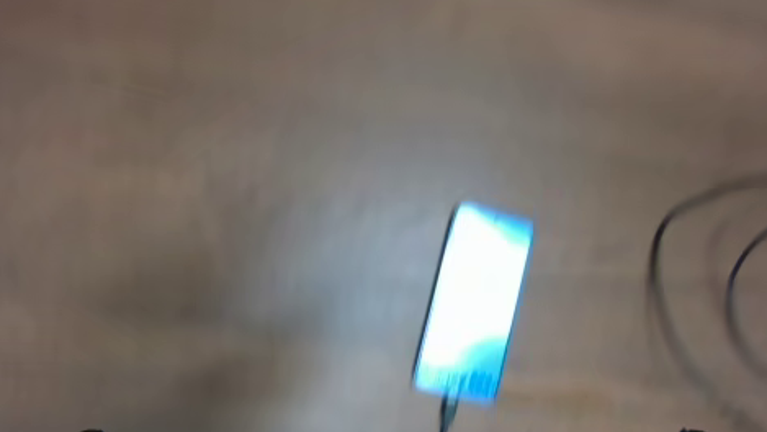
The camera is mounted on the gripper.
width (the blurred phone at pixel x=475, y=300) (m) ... 0.075
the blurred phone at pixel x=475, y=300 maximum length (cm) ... 16.5
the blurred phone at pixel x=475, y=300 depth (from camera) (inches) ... 18.2
